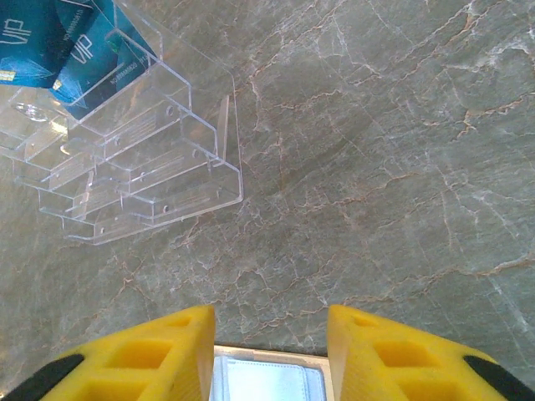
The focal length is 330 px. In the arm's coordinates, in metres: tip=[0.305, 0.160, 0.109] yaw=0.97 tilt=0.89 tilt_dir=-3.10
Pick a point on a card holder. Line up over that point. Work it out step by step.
Card holder: at (266, 382)
Spot straight below the gripper: (380, 297)
Error right in the image ~ -0.069 m
Error up in the image ~ -0.051 m
Image right, in the arm's axes = (cos(yaw), sin(yaw)) = (cos(0.97), sin(0.97)) = (0.565, 0.825)
Image up, in the arm's axes = (-sin(yaw), cos(yaw)) = (-0.825, 0.565)
Move = error right * image right + error up * image up = -0.069 * (0.565, 0.825) + (-0.051) * (-0.825, 0.565) = (0.003, -0.086) m
Goal = tip + move = (0.305, 0.160) + (0.003, -0.086) = (0.308, 0.074) m
Length of the move = sqrt(0.003**2 + (-0.086)**2) = 0.086 m
Lined up before the move (within 0.02 m)? 0.086 >= 0.02, so no
